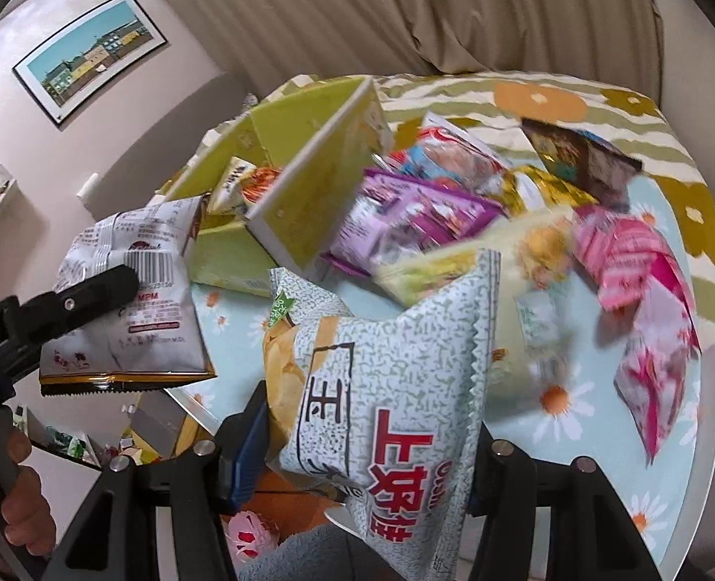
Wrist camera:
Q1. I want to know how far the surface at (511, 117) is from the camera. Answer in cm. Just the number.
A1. 63.8

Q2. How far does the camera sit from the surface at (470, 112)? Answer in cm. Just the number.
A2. 70.7

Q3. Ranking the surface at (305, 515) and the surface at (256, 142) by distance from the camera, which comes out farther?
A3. surface at (305, 515)

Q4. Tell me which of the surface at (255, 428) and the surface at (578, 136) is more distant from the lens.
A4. surface at (578, 136)

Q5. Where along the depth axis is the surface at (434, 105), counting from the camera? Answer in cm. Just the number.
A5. 78.2

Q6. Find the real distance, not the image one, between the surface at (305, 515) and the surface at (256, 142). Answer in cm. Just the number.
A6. 101.0

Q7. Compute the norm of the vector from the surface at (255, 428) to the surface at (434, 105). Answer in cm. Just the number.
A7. 96.4

